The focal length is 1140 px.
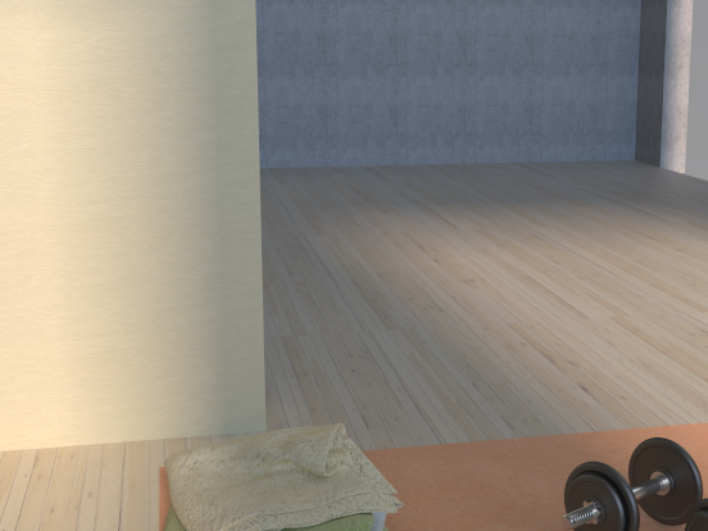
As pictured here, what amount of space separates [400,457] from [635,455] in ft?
1.92

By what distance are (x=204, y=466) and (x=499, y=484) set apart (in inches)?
26.4

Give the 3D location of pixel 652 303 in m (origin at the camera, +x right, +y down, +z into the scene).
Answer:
(1.07, 0.14, 4.01)

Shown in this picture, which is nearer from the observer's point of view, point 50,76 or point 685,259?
point 50,76

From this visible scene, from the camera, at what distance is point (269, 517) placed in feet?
6.30

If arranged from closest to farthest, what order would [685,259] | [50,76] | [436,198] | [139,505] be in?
1. [139,505]
2. [50,76]
3. [685,259]
4. [436,198]

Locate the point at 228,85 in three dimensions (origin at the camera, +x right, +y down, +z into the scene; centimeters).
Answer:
(-28, -41, 262)

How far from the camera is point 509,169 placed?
781 centimetres

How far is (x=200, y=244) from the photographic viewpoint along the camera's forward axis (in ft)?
8.80

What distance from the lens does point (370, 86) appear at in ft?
26.1

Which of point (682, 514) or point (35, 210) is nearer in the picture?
point (682, 514)

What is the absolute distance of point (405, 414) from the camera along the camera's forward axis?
290 cm

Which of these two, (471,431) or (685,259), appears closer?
(471,431)

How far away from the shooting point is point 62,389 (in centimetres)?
270

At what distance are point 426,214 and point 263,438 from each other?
3.87 meters

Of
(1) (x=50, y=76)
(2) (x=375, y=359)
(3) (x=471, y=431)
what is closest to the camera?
(1) (x=50, y=76)

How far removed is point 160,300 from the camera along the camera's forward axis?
2.70 meters

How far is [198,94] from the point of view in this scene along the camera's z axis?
2.61m

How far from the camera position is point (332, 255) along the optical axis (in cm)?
491

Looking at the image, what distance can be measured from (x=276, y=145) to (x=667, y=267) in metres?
3.88

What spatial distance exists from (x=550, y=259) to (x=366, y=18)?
3576mm

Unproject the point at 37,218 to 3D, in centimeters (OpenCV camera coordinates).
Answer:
(-70, -11, 261)

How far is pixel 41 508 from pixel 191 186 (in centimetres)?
77
